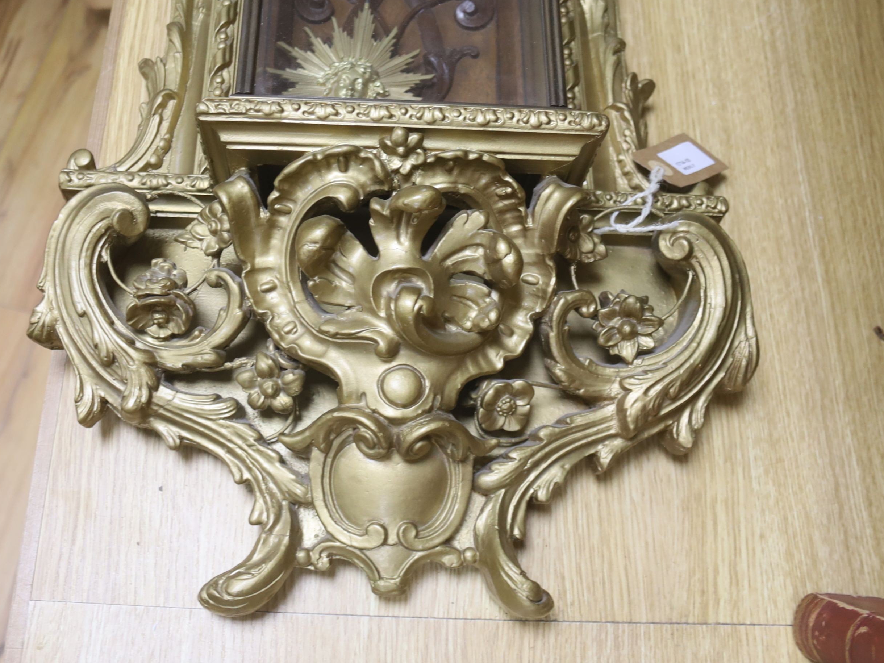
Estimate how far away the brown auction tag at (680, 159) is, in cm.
73.3
